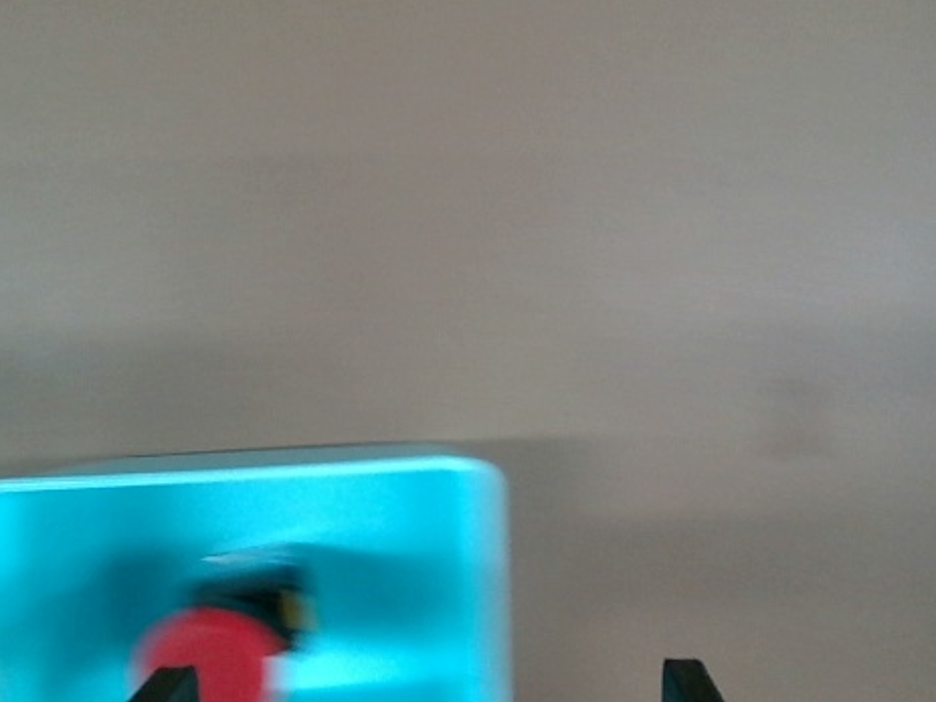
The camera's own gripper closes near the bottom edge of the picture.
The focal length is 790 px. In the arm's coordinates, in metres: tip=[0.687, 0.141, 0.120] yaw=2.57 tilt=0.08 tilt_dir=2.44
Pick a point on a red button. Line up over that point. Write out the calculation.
Red button: at (229, 648)
Spot straight below the gripper: (431, 520)
Error right in the image ≈ -0.055 m
Error up in the image ≈ -0.012 m
Image right, in the arm's axes = (cos(yaw), sin(yaw)) = (cos(2.57), sin(2.57)) = (-0.841, 0.541)
Image up, in the arm's axes = (-sin(yaw), cos(yaw)) = (-0.541, -0.841)
Move = error right × image right + error up × image up = -0.055 × (-0.841, 0.541) + (-0.012) × (-0.541, -0.841) = (0.053, -0.020) m
Target = tip + move = (0.687, 0.141) + (0.053, -0.020) = (0.740, 0.121) m
Length of the move = √(0.053² + (-0.020)²) = 0.057 m
Lined up to begin with (within 0.02 m)? 0.057 ≥ 0.02, so no
